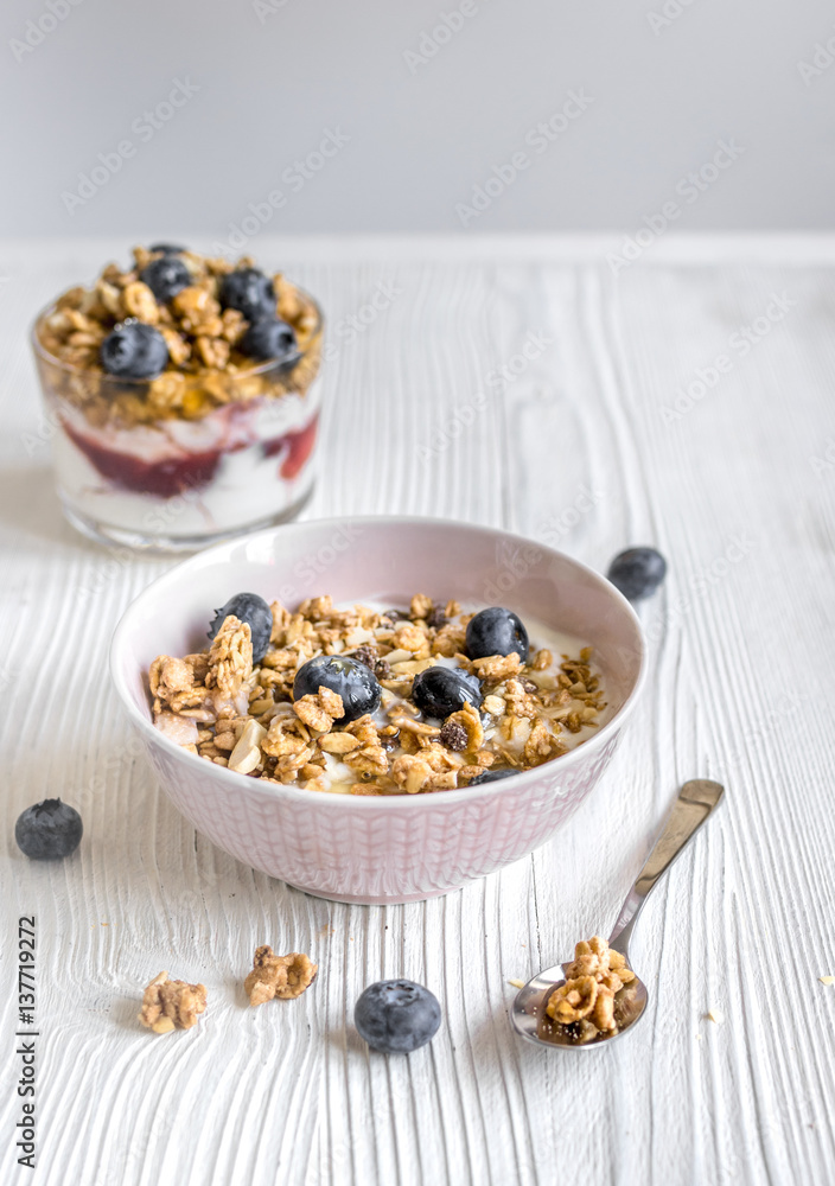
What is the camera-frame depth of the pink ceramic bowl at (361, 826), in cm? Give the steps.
Edges: (112, 682), (643, 682)
Actual size parallel to the image plane ~ 11.9 cm
Size in the image = 643 - 112 = 531 px
Focal length ~ 2510 px
Depth = focal length * actual size / size in the image = 2510 * 11.9 / 531 = 56.3 cm
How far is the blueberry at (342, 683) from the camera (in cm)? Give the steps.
Edges: (292, 689), (381, 690)
Actual size parallel to the image plane ~ 2.0 cm
Size in the image = sqrt((381 - 292)**2 + (690 - 689)**2) = 89 px
Depth = focal length * actual size / size in the image = 2510 * 2.0 / 89 = 56.4 cm
